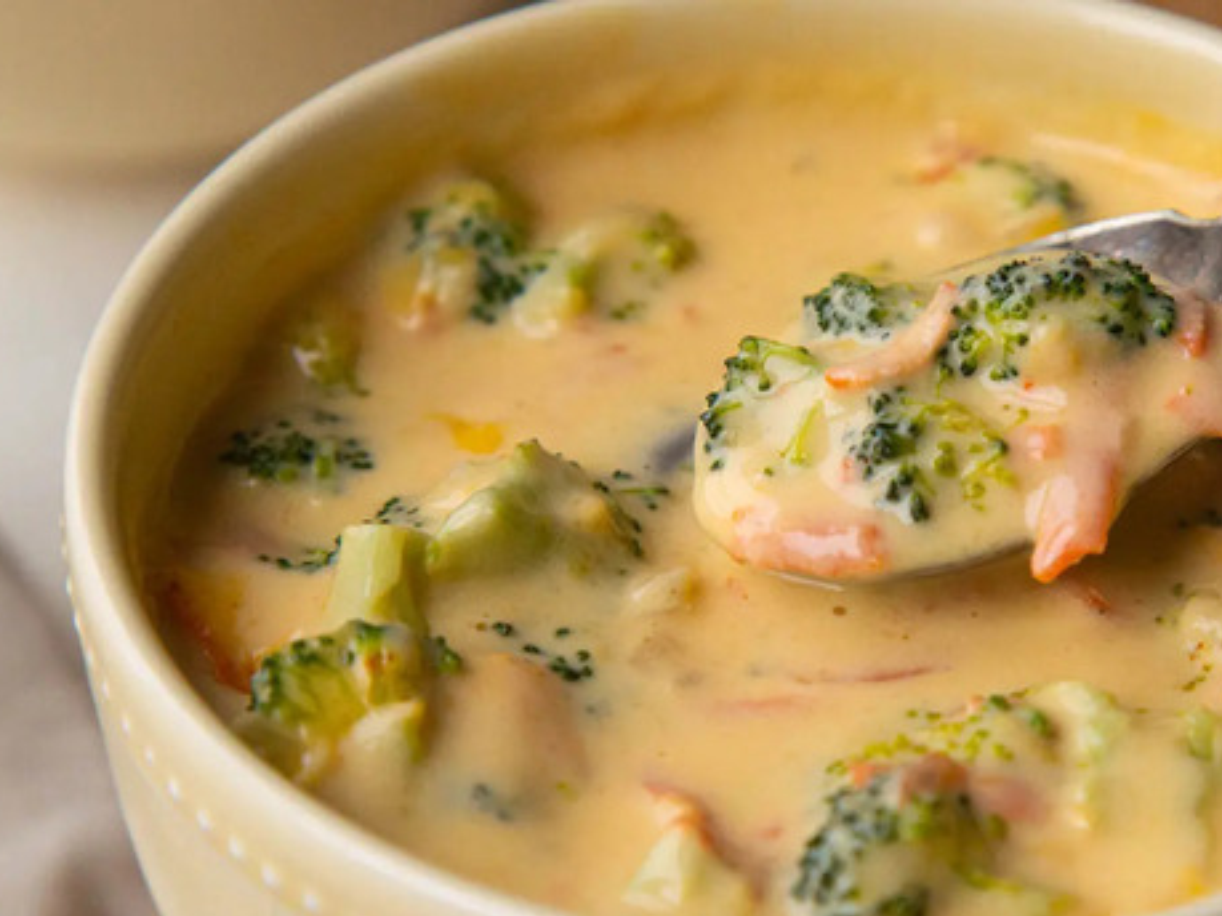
What size is the broccoli floret at pixel (539, 272) along its longest edge? Answer in a sentence.
Answer:
In the real world, the longest dimension of the broccoli floret at pixel (539, 272) is about 1.0 inches.
Estimate how far from the lens the broccoli floret at pixel (539, 272) is. Answer in a sentence.
Answer:
Relative to the camera, the broccoli floret at pixel (539, 272) sits at a depth of 13.7 inches.
